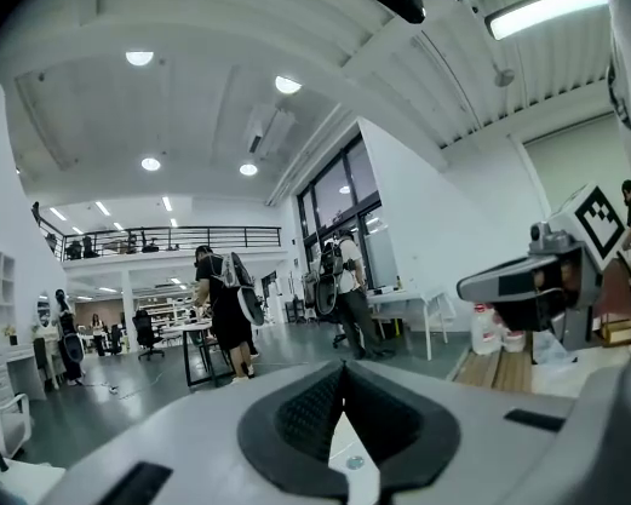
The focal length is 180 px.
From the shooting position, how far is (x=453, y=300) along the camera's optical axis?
7.133ft

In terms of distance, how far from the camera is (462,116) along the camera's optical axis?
1.63 m

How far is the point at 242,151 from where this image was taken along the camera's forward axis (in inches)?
225.01

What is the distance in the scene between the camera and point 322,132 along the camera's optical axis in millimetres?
4554

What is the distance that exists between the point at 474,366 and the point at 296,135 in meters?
6.78

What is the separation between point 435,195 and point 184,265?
683.3 cm

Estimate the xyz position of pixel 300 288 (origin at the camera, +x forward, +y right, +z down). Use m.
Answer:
(6.162, -0.509, 1.231)

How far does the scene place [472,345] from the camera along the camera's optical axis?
149.2 centimetres

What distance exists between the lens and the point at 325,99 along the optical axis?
13.818ft

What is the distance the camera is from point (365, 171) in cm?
419.7

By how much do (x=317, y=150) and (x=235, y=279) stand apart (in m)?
4.74

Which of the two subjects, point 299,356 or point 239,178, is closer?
point 299,356

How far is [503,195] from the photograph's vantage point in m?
1.63

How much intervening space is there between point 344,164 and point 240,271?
407.1cm

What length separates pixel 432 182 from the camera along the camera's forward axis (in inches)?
98.70

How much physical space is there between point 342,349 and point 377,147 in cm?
391.3

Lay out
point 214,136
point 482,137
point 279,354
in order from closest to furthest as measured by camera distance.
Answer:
point 482,137, point 279,354, point 214,136

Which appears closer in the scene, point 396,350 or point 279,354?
point 396,350

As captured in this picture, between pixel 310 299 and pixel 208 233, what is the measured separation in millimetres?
4267

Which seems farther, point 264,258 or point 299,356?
point 264,258

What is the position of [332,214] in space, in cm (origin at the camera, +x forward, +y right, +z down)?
(529.9, 48.0, -110.3)

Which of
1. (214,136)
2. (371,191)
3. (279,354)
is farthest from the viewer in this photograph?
(214,136)

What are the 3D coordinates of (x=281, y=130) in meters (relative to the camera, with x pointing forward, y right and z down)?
(4.749, -1.023, -3.450)
